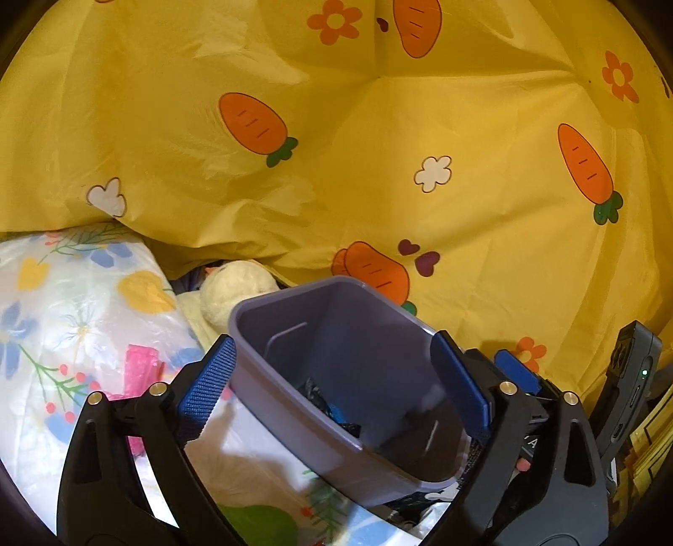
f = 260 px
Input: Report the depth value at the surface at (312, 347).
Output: Estimated at 38.2 centimetres.
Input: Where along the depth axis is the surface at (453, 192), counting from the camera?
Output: That's 35.0 centimetres.
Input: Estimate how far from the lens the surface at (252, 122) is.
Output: Around 34.2 centimetres.
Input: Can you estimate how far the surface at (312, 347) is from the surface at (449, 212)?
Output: Looks like 29.6 centimetres.
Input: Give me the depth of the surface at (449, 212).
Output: Estimated at 36.1 centimetres.
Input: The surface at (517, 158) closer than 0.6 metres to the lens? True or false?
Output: True
